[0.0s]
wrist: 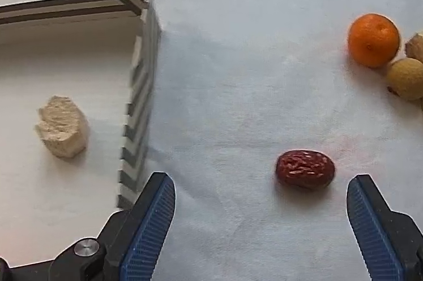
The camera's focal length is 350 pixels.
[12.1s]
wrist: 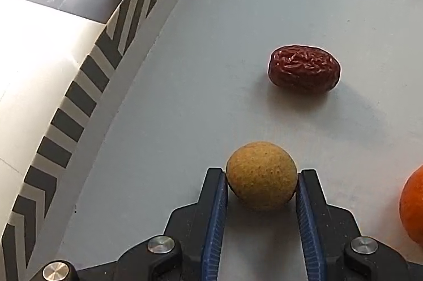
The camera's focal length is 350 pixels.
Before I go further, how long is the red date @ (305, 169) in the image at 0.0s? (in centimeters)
about 2.9cm
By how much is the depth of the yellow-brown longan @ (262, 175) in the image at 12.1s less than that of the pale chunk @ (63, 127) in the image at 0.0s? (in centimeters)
4.5cm
